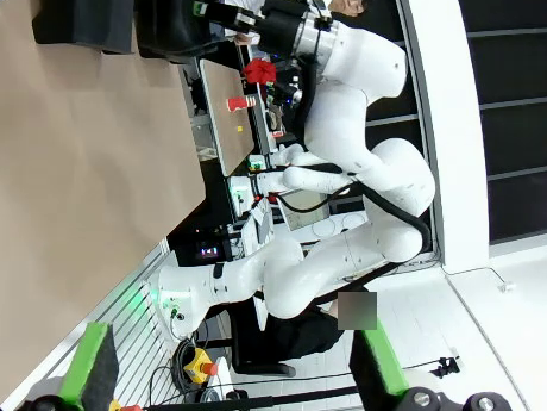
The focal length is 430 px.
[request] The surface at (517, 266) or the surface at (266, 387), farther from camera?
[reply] The surface at (517, 266).
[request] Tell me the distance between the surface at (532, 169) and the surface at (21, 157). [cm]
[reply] ~445 centimeters.
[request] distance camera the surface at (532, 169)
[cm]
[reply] ~381 centimeters.
